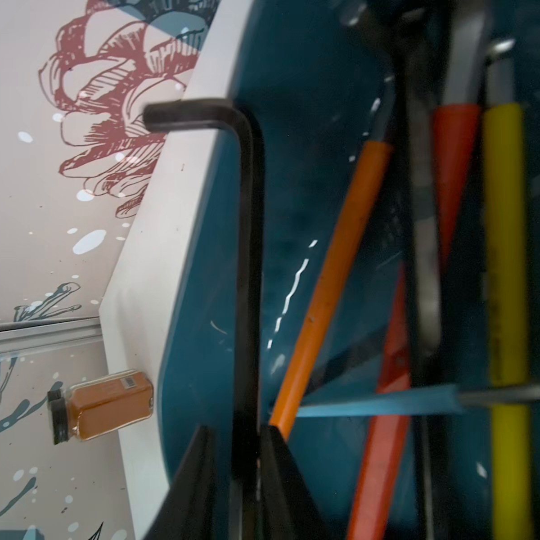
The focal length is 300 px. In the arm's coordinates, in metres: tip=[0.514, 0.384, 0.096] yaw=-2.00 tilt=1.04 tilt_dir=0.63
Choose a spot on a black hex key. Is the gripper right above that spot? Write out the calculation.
Black hex key: at (248, 280)
Going straight down, the gripper lands at: (365, 388)
Offset right in the picture ~ 0.003 m
Offset up in the picture ~ 0.047 m
Picture right, in the arm's axes = (cos(yaw), sin(yaw)) = (cos(-2.00), sin(-2.00)) = (-0.416, -0.909)
Picture up, in the arm's axes = (-sin(yaw), cos(yaw)) = (0.909, -0.416)
Move = offset right * picture right + offset up * picture up = 0.003 * (-0.416, -0.909) + 0.047 * (0.909, -0.416) = (0.041, -0.022) m
Target = tip + move = (0.514, 0.384) + (0.041, -0.022) = (0.555, 0.362) m
Length of the move = sqrt(0.041**2 + (-0.022)**2) = 0.047 m
Lined up (within 0.02 m)? 0.047 >= 0.02, so no
